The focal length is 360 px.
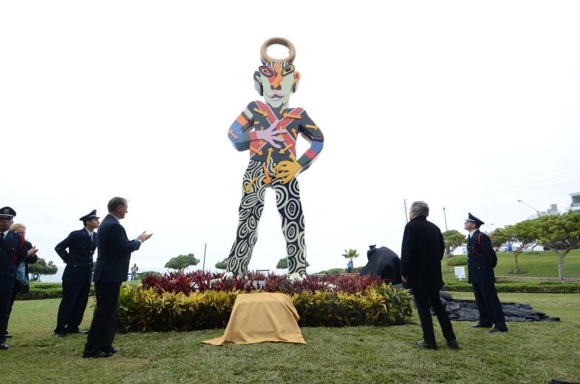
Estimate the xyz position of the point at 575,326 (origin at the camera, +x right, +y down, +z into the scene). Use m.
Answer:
(4.33, 2.04, 5.40)

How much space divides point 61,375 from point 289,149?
6.57 metres

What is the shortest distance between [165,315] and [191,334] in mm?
655

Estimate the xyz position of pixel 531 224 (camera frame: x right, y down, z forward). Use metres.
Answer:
(17.28, 2.35, 25.50)

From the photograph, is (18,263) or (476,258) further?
(476,258)

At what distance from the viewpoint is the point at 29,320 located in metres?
6.67

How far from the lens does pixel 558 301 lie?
30.9 feet

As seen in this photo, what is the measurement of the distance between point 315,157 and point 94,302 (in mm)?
5605

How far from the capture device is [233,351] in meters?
3.75

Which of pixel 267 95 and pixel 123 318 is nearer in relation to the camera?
pixel 123 318

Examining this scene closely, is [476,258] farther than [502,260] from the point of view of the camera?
No

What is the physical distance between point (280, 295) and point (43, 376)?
263cm

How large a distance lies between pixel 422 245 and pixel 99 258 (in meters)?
3.75

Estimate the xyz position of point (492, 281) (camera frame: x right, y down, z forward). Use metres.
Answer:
(3.09, 1.37, 5.45)

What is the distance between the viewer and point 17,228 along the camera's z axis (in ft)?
17.1

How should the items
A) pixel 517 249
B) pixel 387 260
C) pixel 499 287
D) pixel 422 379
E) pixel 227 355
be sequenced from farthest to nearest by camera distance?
pixel 517 249
pixel 499 287
pixel 387 260
pixel 227 355
pixel 422 379

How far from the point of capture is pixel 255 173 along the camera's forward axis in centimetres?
870

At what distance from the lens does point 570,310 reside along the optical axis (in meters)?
7.60

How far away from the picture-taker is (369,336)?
15.2 feet

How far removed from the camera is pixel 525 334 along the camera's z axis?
4.81 m

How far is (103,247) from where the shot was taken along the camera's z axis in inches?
158

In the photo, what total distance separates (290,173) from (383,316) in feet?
13.5

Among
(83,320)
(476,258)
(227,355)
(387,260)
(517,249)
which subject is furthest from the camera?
(517,249)
